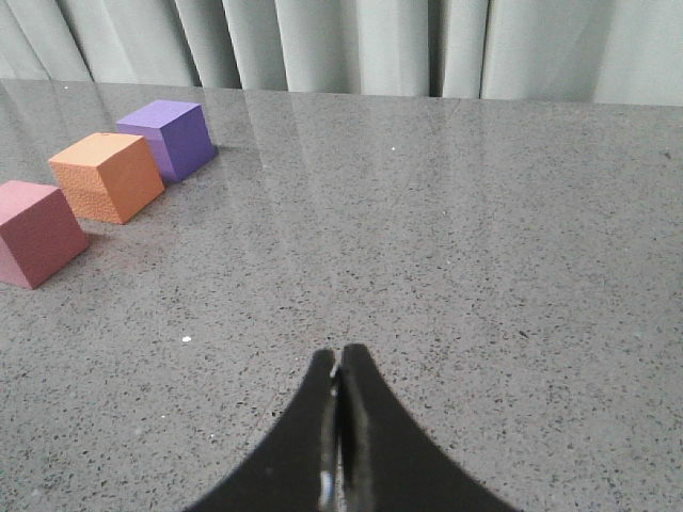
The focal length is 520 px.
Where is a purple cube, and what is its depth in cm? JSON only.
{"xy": [174, 130], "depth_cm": 51.0}
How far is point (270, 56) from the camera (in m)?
0.74
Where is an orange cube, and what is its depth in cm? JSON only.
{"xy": [108, 173], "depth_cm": 45.4}
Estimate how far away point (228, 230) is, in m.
0.45
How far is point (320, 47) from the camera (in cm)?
67.7
